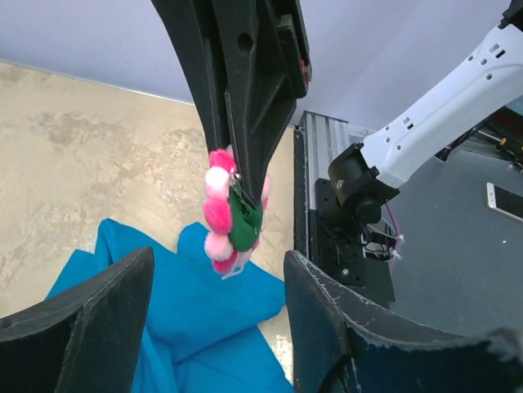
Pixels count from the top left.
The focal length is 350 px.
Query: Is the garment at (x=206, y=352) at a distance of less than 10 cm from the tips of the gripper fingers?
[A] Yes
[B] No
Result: B
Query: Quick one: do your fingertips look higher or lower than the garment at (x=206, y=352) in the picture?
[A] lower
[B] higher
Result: B
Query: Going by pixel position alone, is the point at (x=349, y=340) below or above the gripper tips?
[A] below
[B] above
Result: A
